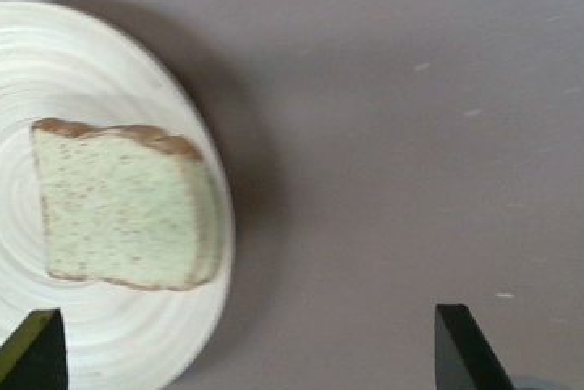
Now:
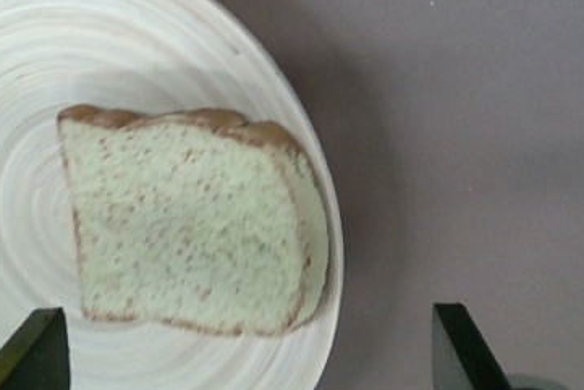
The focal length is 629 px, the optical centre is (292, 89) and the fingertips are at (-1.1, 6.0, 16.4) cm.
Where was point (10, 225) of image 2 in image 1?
out of view
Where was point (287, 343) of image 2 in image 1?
[191, 296]
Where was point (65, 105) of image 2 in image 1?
[37, 118]
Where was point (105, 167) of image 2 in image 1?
[65, 165]
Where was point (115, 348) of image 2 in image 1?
[73, 301]
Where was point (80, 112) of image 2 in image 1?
[47, 124]
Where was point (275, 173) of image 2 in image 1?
[181, 174]
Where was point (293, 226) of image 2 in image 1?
[193, 212]
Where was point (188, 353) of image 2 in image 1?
[125, 304]
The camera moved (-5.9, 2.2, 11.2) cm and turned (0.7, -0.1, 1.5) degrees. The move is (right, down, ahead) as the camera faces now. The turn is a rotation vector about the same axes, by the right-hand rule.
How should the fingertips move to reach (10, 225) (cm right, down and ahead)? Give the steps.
Same point in image 1: out of view, so can't triangulate
Depth by eye: about 36.0 cm
Right of the camera: about -16.3 cm
Down from the camera: about 7.8 cm
Offset = (right, down, depth) - fingertips = (-16.3, 7.8, 36.0) - (-1.1, 6.0, 16.4) = (-15.2, 1.8, 19.6) cm
Between the fingers? no
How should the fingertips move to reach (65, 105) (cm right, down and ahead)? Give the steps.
Same point in image 1: (37, 118)
Lens distortion: small
With the camera's turn undone = (37, 118) rotated by (-0.7, 0.1, -1.5) degrees = (39, 132)
Parallax in y = 132 - 105 = 27 px
Pixels from centre = 132 - 89 = 43 px
Depth = (focal length * move down - pixels from centre * move ahead) / parallax = (629 * 2.2 - 43 * 11.2) / 27 = (1383.8 - 481.6) / 27 = 902.2 / 27 = 33.4 cm
Right of the camera = (x - centre x) * depth / focal length = (65 - 292) * 33.4 / 629 = -12.1 cm
Down from the camera = (y - centre y) * depth / focal length = (105 - 89) * 33.4 / 629 = 0.8 cm
Offset = (right, down, depth) - fingertips = (-12.1, 0.8, 33.4) - (-1.1, 6.0, 16.4) = (-11.0, -5.2, 17.0) cm
Between the fingers? no
